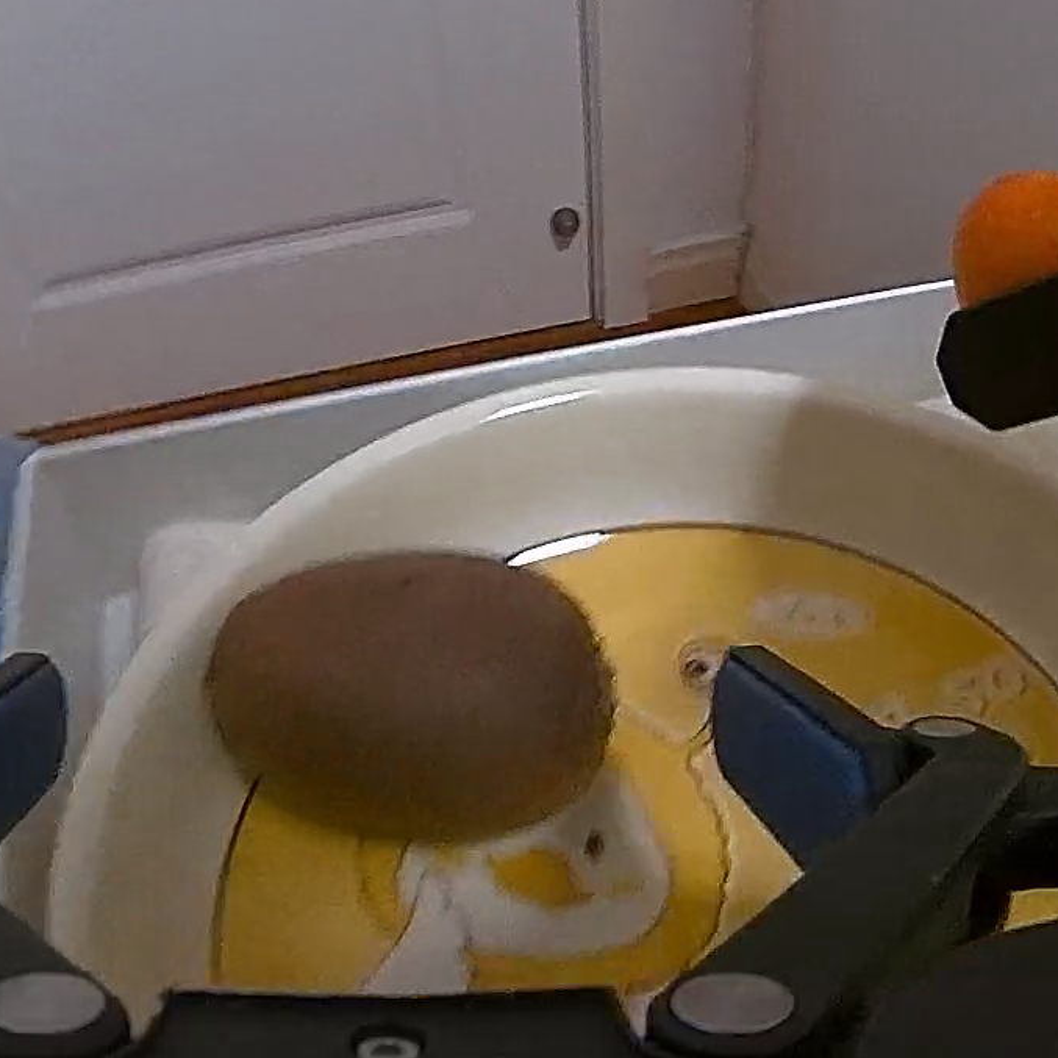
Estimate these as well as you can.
The width of the kiwi located at <435, 699> is 6.6 cm.
Relative to the camera, the kiwi located at <435, 699> sits at a depth of 17.6 cm.
In this image, the depth of the white bowl located at <513, 474> is roughly 22.7 cm.
